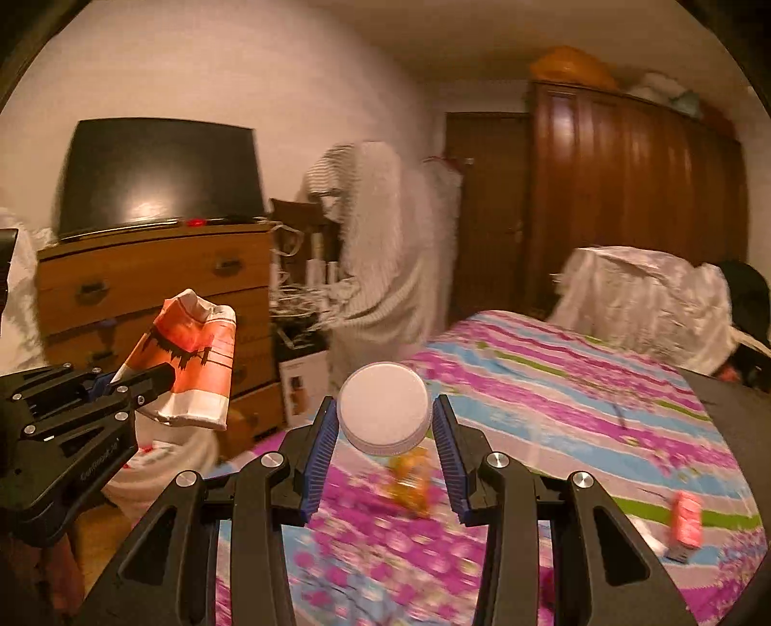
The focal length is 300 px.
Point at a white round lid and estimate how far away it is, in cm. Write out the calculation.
Position in the image: (384, 407)
Edges: (337, 409), (432, 409)
Size in the image = 432 - 337 = 95 px
True size ~ 3.7 cm
Depth = focal length * true size / size in the image = 300 * 3.7 / 95 = 11.7 cm
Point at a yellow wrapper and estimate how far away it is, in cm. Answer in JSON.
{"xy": [410, 482], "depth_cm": 30.4}
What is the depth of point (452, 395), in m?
0.535
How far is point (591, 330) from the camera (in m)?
1.166
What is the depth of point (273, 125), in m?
1.087
